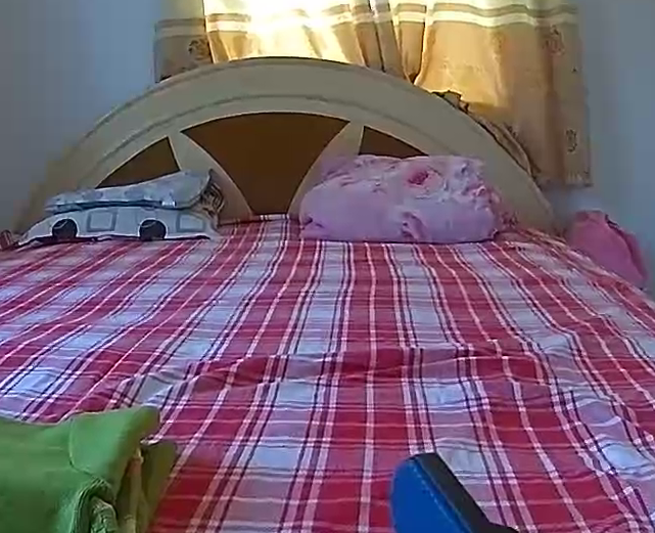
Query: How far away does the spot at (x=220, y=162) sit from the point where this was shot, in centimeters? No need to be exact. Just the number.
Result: 208
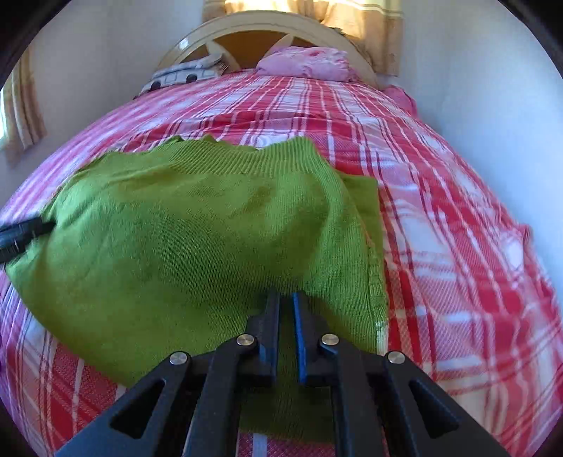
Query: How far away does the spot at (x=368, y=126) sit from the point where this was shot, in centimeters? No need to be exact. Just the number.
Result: 34
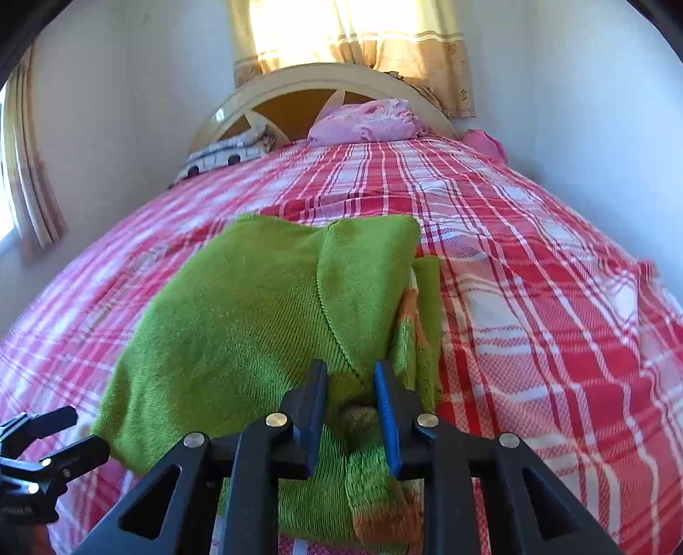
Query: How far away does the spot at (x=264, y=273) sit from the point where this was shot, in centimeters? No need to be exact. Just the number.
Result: 17
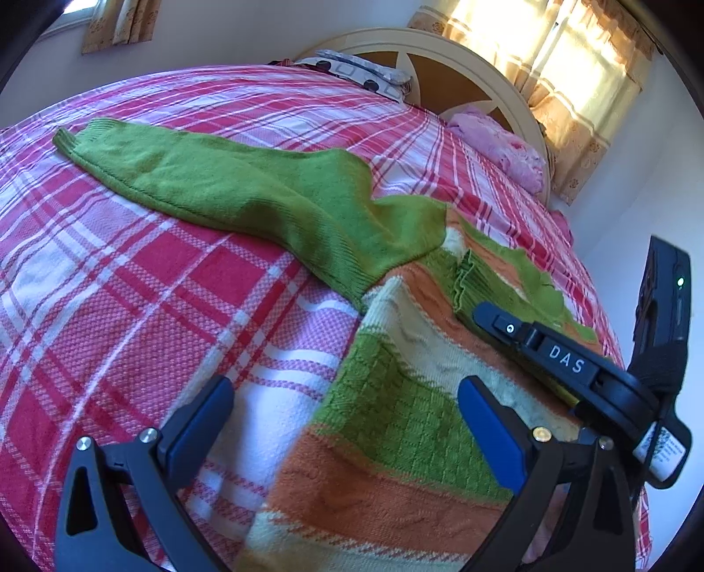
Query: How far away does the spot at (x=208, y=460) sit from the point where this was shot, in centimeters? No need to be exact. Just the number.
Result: 7
